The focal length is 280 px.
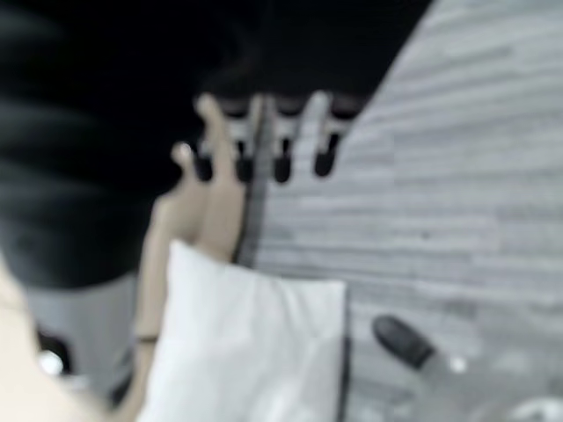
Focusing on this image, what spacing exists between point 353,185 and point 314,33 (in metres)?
0.649

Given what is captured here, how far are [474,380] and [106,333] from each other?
2.018 feet

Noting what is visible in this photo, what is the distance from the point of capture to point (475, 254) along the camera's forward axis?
0.536 meters

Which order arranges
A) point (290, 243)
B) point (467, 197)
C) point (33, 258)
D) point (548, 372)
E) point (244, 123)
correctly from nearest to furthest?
1. point (33, 258)
2. point (244, 123)
3. point (548, 372)
4. point (467, 197)
5. point (290, 243)

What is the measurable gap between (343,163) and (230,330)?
0.484 m

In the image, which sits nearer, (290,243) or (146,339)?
(146,339)

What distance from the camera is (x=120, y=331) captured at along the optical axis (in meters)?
0.093

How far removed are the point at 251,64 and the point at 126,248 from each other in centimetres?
6.2

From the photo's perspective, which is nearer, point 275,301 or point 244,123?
point 244,123

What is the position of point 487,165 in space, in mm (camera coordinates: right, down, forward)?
(448, -120, 568)

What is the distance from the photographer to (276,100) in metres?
0.109

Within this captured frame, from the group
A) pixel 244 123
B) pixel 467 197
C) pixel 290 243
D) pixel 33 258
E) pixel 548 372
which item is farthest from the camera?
pixel 290 243

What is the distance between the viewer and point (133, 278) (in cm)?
8.6

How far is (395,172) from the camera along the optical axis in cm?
64.6

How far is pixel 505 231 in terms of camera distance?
52.5 cm

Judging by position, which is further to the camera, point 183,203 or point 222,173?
point 222,173

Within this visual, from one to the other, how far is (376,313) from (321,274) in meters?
0.140

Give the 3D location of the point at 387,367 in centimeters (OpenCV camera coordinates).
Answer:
(23.6, 28.3, 55.3)

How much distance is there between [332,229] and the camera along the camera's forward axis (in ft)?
2.213

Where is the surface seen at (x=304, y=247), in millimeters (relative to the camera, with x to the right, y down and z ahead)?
(92, 58, 696)

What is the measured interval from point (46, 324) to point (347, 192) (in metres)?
0.666

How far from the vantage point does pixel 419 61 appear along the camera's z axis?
697mm

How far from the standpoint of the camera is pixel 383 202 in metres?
0.638
